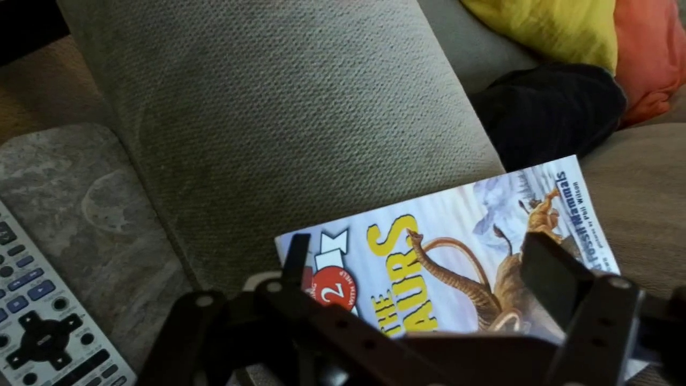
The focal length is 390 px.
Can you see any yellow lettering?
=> Yes, there is.
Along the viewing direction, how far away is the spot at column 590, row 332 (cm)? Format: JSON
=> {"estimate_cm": 8.7}
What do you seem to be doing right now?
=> I seem to be reaching for or picking up a book with my gripper.
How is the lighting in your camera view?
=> The lighting is uneven, with the sofa fairly dim and the gripper almost black.
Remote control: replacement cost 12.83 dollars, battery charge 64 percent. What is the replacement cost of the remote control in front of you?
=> 12.83 dollars
